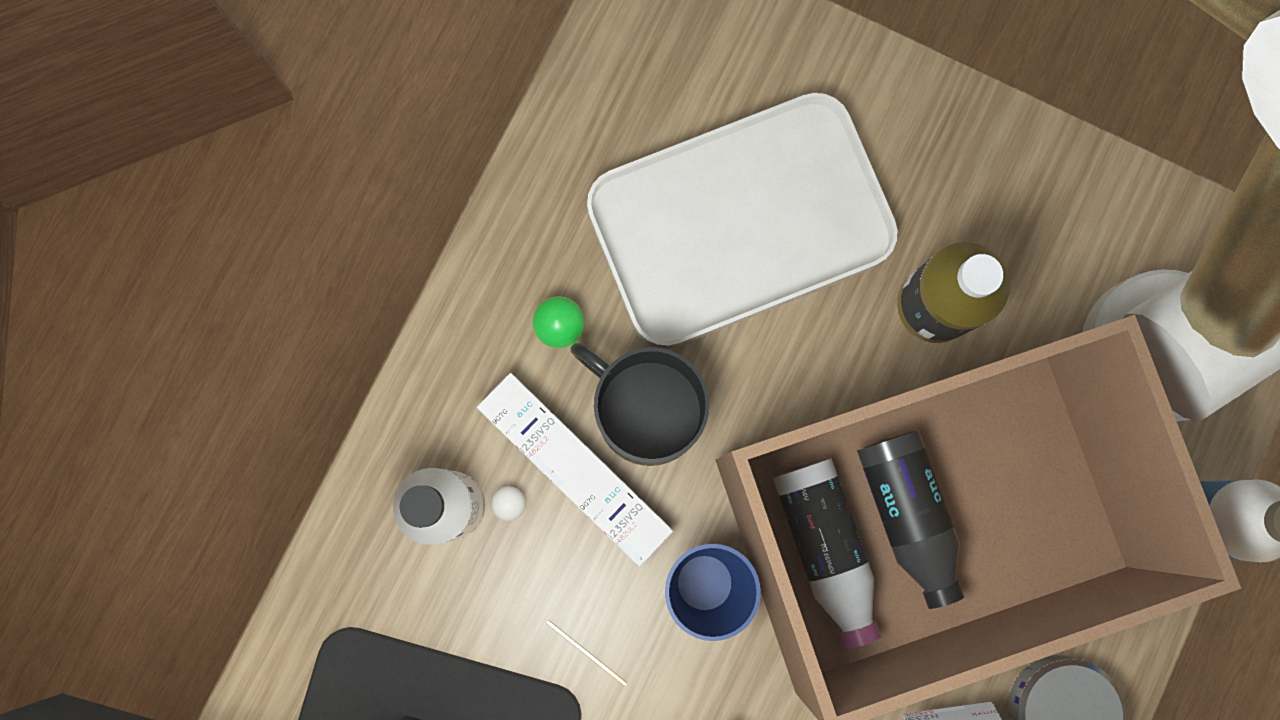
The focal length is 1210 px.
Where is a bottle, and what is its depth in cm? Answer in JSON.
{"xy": [914, 515], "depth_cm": 94.5}
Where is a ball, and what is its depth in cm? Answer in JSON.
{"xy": [558, 322], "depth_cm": 97.3}
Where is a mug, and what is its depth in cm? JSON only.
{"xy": [647, 403], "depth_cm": 100.5}
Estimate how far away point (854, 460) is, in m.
1.001
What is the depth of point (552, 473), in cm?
96.1
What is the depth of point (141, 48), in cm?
141.8
